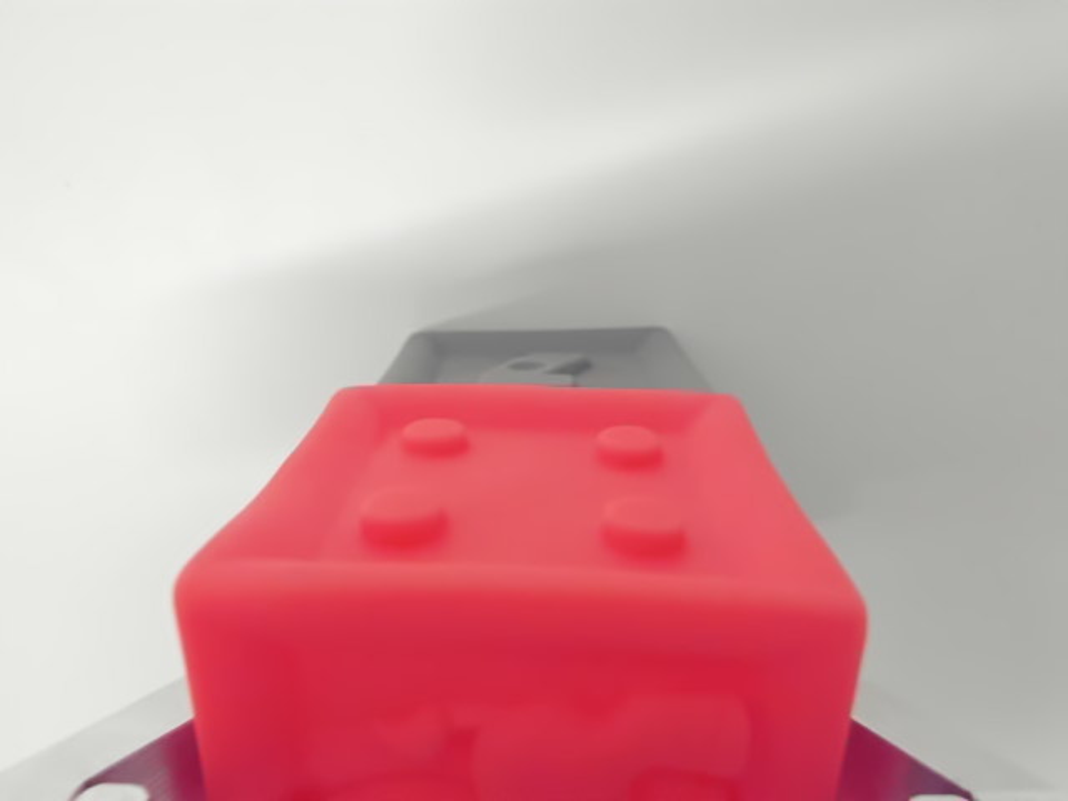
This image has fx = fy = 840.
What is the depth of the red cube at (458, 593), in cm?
6.8
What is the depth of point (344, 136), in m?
0.162
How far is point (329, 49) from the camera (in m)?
0.157
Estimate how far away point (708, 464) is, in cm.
9.1
